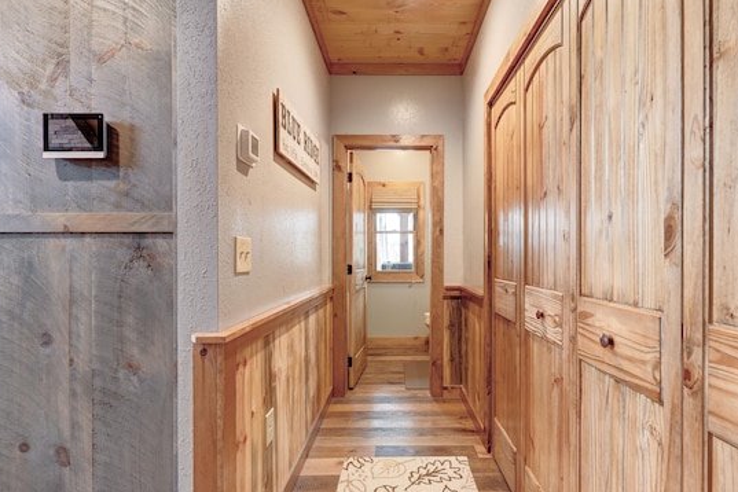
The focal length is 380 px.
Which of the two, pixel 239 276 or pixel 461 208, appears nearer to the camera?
pixel 239 276

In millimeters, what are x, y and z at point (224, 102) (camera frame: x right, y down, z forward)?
(-445, -446, 1254)

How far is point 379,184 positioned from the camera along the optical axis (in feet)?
16.0

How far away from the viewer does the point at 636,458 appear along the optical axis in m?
0.85

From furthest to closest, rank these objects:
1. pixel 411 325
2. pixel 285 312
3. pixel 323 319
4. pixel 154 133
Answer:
pixel 411 325 > pixel 323 319 > pixel 285 312 > pixel 154 133

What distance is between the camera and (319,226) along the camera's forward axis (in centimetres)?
274

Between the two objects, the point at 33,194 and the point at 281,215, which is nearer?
the point at 33,194

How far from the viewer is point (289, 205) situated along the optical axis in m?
1.95

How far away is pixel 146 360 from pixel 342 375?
6.66 feet

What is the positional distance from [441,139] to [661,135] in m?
2.37

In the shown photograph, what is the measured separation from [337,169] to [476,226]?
4.02 ft

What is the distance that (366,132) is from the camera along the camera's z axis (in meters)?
3.14

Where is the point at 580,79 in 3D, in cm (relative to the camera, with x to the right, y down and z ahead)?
(64, -51, 114)

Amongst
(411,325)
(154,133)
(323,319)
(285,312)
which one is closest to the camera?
(154,133)

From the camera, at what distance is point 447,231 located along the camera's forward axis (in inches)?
121

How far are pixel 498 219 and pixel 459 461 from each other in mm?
1365

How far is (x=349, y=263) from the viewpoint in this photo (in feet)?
10.7

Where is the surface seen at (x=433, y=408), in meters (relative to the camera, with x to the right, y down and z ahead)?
(0.49, 1.22, 2.80)

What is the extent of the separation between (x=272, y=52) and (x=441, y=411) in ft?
8.14

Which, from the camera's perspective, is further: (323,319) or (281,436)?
(323,319)

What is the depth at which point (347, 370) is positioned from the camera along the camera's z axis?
316cm

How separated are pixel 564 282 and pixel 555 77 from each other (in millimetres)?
711

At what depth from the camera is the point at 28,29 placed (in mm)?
1312
